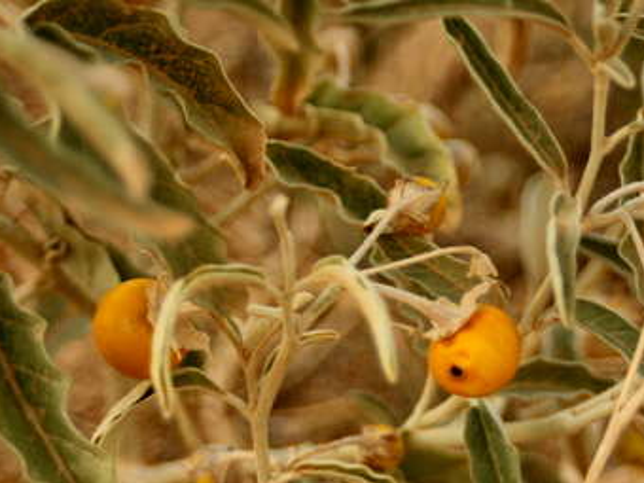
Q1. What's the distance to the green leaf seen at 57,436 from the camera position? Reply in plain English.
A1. It's roughly 22.9 centimeters from the lens.

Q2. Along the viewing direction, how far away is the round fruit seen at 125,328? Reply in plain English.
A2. It's 23.2 centimeters away.

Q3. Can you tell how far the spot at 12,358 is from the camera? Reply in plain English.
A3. The depth is 23.2 centimeters.

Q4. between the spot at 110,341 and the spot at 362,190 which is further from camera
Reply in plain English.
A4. It's the spot at 362,190.

